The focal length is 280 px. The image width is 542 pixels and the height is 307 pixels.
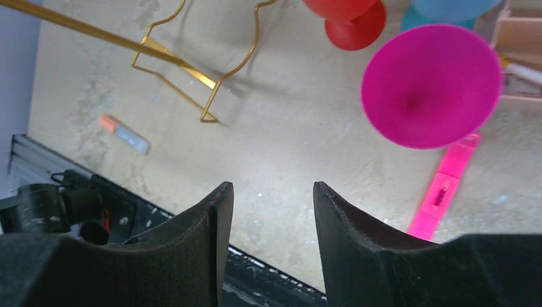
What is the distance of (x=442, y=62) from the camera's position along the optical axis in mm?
209

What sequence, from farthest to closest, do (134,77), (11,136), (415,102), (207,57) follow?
(11,136)
(134,77)
(207,57)
(415,102)

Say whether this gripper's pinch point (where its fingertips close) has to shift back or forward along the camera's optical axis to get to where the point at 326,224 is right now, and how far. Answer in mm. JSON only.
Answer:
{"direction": "back", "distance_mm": 37}

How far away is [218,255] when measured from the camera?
110 mm

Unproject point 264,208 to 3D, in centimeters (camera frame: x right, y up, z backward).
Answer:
(-1.8, -7.5, -41.6)

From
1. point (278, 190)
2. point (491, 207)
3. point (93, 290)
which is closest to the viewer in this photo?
point (93, 290)

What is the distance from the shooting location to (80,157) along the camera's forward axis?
55.8cm

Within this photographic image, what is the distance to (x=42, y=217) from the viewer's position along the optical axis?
416 mm

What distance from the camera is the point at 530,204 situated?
0.298 m

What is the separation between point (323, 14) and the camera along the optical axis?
0.244 metres

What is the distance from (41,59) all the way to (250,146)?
524mm

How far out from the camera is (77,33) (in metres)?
0.535

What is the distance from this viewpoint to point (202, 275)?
0.286 feet

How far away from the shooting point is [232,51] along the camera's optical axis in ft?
1.362

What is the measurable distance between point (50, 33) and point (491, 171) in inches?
31.49

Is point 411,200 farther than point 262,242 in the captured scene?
No

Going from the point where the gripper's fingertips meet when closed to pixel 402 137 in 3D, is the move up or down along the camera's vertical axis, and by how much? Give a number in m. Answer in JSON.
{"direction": "up", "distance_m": 0.030}

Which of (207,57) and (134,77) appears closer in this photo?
(207,57)

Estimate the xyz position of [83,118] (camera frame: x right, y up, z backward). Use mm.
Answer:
(-383, 80, -546)

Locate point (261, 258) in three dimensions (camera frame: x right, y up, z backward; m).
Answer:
(-0.022, -0.154, -0.424)

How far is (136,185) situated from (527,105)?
57.7 cm

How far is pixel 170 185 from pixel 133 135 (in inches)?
4.36

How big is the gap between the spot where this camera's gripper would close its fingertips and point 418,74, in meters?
0.173

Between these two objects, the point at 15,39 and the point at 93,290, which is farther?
the point at 15,39

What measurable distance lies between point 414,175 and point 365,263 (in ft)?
1.020

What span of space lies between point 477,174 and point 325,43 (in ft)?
0.795

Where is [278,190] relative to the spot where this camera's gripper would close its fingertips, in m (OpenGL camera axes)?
(0.006, -0.033, -0.256)
